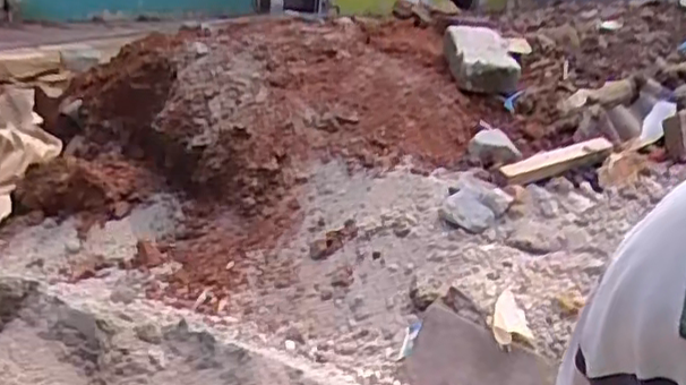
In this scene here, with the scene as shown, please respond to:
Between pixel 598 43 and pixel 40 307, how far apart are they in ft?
4.784

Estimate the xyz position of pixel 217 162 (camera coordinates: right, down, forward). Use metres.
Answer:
(-0.243, -0.058, 1.428)

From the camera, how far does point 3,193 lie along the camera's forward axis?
1.536 meters

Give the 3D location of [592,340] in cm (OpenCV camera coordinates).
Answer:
(8.6, 5.1, 25.0)

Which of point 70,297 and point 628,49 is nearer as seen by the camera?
point 70,297

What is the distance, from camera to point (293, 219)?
52.59 inches

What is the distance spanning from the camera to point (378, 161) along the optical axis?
1.377 metres

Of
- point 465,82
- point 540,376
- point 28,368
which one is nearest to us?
point 28,368

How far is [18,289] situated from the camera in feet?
2.902

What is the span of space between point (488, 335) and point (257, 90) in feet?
2.455

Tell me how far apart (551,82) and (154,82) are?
0.920 m

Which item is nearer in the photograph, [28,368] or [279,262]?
[28,368]

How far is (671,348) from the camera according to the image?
206mm

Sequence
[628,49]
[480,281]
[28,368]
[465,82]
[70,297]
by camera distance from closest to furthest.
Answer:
[28,368]
[480,281]
[70,297]
[465,82]
[628,49]

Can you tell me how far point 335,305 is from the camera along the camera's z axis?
1.181 m

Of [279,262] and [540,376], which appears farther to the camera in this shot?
[279,262]

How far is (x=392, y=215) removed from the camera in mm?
1286

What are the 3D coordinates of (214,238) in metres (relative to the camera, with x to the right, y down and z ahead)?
(-0.237, 0.085, 1.360)

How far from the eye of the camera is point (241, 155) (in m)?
1.417

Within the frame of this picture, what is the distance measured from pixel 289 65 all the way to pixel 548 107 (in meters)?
0.582

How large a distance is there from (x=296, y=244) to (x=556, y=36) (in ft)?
3.219

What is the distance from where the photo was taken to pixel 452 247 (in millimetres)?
1202

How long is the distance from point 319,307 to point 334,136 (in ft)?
1.311
